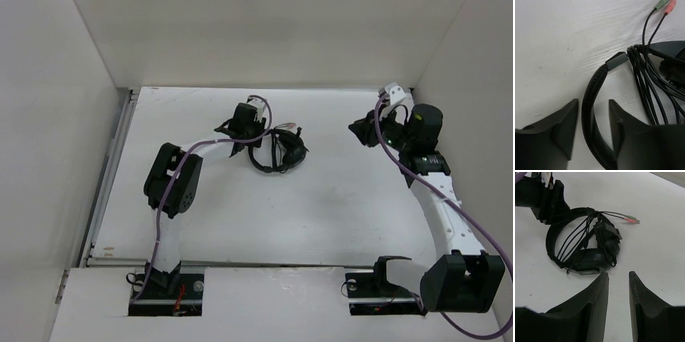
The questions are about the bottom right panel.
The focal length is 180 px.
the spot at pixel (576, 341) distance from viewpoint: 0.063 metres
depth at the headphones at (585, 244): 0.443 metres
the headphones at (585, 244)–the spot at pixel (661, 198) distance: 0.257 metres
depth to the spot at pixel (575, 178): 0.589 metres
camera range to the spot at pixel (661, 198): 0.494 metres
Euclidean the spot at pixel (606, 323)–the spot at pixel (634, 257): 0.165 metres
depth reading for the spot at pixel (634, 257): 0.437 metres
